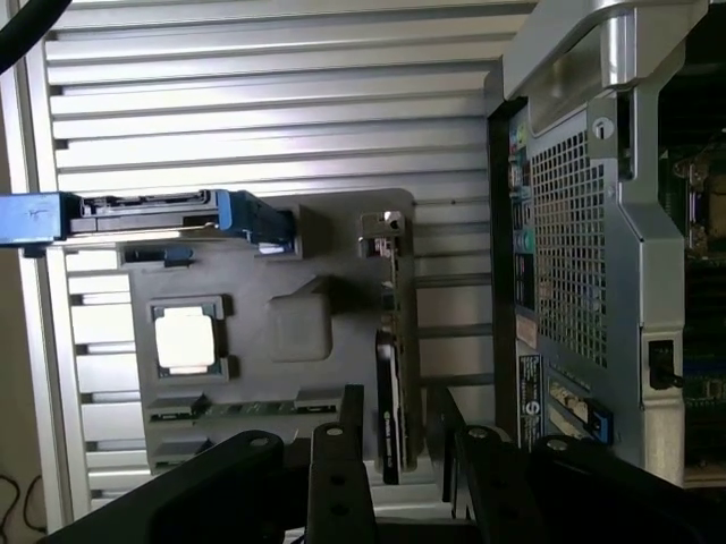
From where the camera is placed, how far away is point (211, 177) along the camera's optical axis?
0.343m

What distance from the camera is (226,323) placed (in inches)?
13.42

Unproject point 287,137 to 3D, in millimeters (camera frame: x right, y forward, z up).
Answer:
(-57, 340, 107)

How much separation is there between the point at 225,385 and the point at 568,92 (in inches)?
12.22

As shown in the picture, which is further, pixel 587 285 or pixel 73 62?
pixel 73 62

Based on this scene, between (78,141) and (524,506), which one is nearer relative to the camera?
(524,506)

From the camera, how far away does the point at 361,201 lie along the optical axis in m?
0.335

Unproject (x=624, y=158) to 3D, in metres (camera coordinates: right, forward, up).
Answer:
(0.109, 0.185, 0.050)

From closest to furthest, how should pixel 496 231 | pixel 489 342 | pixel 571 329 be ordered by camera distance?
pixel 571 329 < pixel 496 231 < pixel 489 342

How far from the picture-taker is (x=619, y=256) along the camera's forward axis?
0.607 ft

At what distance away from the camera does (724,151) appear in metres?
0.311

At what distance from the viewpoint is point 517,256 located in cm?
31.7

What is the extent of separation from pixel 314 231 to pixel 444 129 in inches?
4.91

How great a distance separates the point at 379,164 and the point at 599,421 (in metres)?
0.225

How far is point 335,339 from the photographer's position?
341 millimetres

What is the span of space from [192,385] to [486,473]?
30.1 centimetres

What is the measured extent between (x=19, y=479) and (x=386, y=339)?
1514 millimetres

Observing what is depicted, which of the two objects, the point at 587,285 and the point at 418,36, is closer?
the point at 587,285

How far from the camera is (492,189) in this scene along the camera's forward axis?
322 millimetres

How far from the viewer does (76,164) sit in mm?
344

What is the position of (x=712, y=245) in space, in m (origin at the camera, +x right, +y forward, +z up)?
(0.250, 0.315, 0.023)

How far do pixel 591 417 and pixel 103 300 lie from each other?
0.345 m

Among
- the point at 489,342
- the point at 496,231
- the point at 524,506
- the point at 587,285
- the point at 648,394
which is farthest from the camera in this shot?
the point at 489,342
